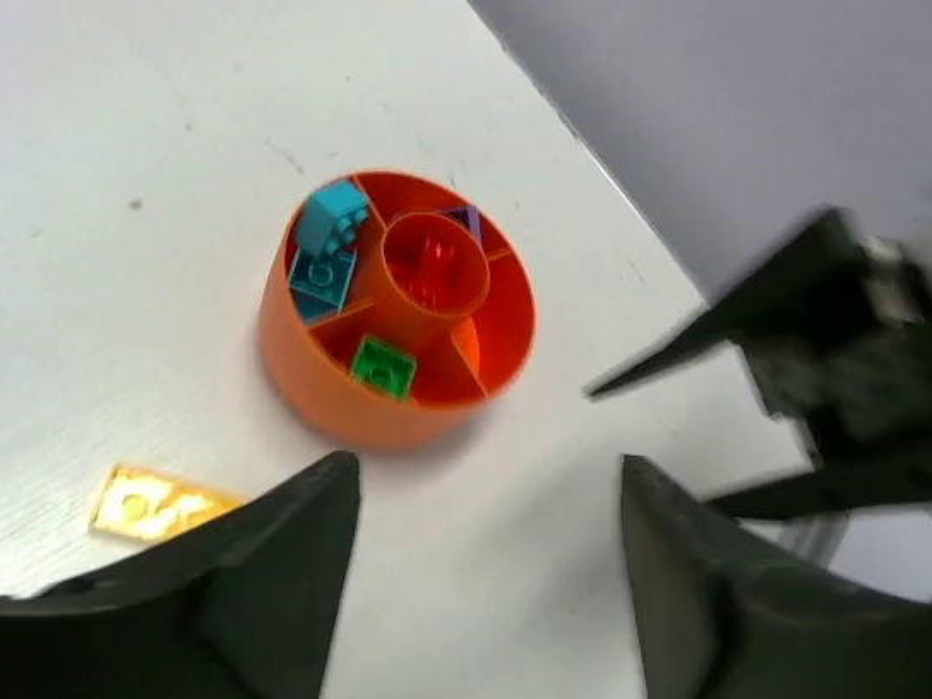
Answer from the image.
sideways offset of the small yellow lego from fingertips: 18.5 cm left
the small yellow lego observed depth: 34.6 cm
